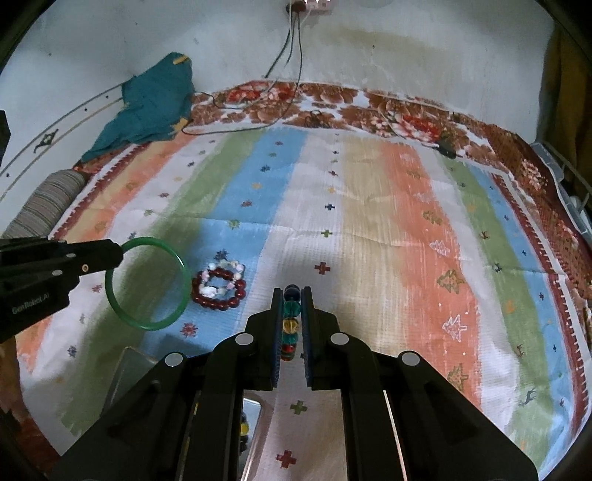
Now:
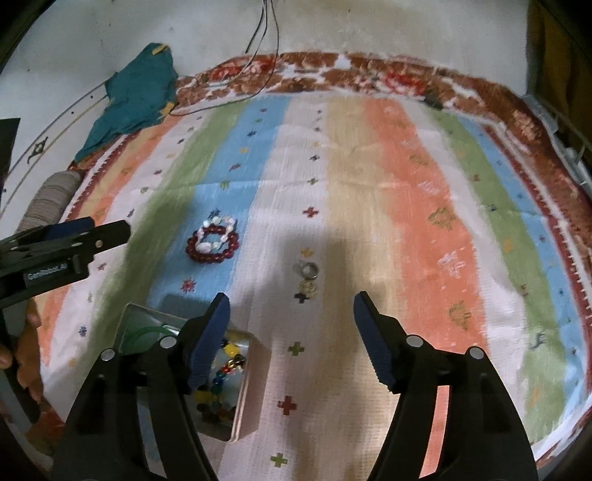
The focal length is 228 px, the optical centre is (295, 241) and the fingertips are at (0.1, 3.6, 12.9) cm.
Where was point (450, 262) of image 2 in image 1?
[454, 326]
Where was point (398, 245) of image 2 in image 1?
[406, 308]
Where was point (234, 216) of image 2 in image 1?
[242, 261]
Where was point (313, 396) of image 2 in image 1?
[313, 453]
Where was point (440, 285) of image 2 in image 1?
[443, 349]
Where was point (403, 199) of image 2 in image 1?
[415, 259]
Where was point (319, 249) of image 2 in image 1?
[328, 308]
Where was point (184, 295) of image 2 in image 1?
[184, 339]
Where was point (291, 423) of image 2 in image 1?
[289, 475]
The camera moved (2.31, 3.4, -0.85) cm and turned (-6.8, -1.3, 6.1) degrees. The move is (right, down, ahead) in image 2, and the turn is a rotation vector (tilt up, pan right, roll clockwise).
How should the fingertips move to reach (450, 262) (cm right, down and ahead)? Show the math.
In image 1: (454, 326)
Lens distortion: too large to triangulate
Estimated depth ≈ 24.5 cm
Right of the camera ≈ 20.0 cm
Down from the camera ≈ 2.7 cm
Offset = (right, down, depth) - fingertips = (20.0, 2.7, 24.5) - (0.1, 3.6, 12.9) = (19.9, -0.9, 11.6) cm
Would closing now pinch that exact spot? no
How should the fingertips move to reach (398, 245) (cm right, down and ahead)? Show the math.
In image 1: (406, 308)
Lens distortion: too large to triangulate
Estimated depth ≈ 26.6 cm
Right of the camera ≈ 12.9 cm
Down from the camera ≈ 0.4 cm
Offset = (right, down, depth) - fingertips = (12.9, 0.4, 26.6) - (0.1, 3.6, 12.9) = (12.8, -3.2, 13.7) cm
Would closing now pinch that exact spot? no
